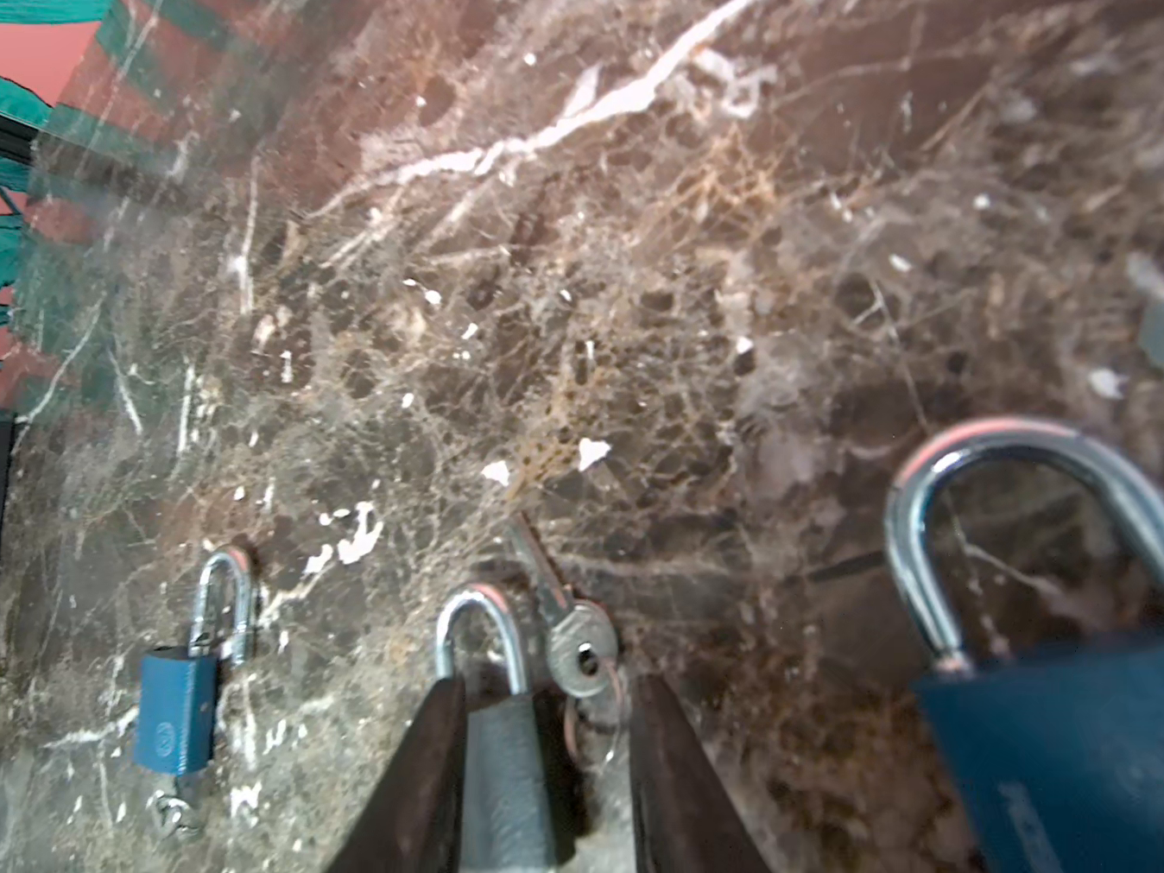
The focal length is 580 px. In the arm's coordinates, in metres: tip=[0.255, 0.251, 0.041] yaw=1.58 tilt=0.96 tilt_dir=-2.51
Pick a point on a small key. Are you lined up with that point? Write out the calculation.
Small key: at (579, 623)
Spot straight below the gripper: (624, 677)
Error right in the image ≈ -0.009 m
Error up in the image ≈ 0.009 m
Image right, in the arm's axes = (cos(yaw), sin(yaw)) = (cos(1.58), sin(1.58)) = (-0.009, 1.000)
Image up, in the arm's axes = (-sin(yaw), cos(yaw)) = (-1.000, -0.009)
Move = error right × image right + error up × image up = -0.009 × (-0.009, 1.000) + 0.009 × (-1.000, -0.009) = (-0.009, -0.009) m
Target = tip + move = (0.255, 0.251) + (-0.009, -0.009) = (0.246, 0.242) m
Distance to move = √((-0.009)² + (-0.009)²) = 0.013 m
Lined up (within 0.02 m)? 0.013 < 0.02, so yes
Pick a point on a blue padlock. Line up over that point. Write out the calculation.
Blue padlock: at (177, 670)
Spot straight below the gripper: (624, 677)
Error right in the image ≈ -0.176 m
Error up in the image ≈ -0.016 m
Image right, in the arm's axes = (cos(yaw), sin(yaw)) = (cos(1.58), sin(1.58)) = (-0.009, 1.000)
Image up, in the arm's axes = (-sin(yaw), cos(yaw)) = (-1.000, -0.009)
Move = error right × image right + error up × image up = -0.176 × (-0.009, 1.000) + (-0.016) × (-1.000, -0.009) = (0.018, -0.176) m
Target = tip + move = (0.255, 0.251) + (0.018, -0.176) = (0.273, 0.075) m
Distance to move = √(0.018² + (-0.176)²) = 0.177 m
Lined up before the move (within 0.02 m)? 0.177 ≥ 0.02, so no
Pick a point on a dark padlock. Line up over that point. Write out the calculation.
Dark padlock: at (505, 785)
Spot straight below the gripper: (624, 677)
Error right in the image ≈ -0.021 m
Error up in the image ≈ -0.019 m
Image right, in the arm's axes = (cos(yaw), sin(yaw)) = (cos(1.58), sin(1.58)) = (-0.009, 1.000)
Image up, in the arm's axes = (-sin(yaw), cos(yaw)) = (-1.000, -0.009)
Move = error right × image right + error up × image up = -0.021 × (-0.009, 1.000) + (-0.019) × (-1.000, -0.009) = (0.019, -0.021) m
Target = tip + move = (0.255, 0.251) + (0.019, -0.021) = (0.274, 0.230) m
Distance to move = √(0.019² + (-0.021)²) = 0.028 m
Lined up before the move (within 0.02 m)? 0.028 ≥ 0.02, so no
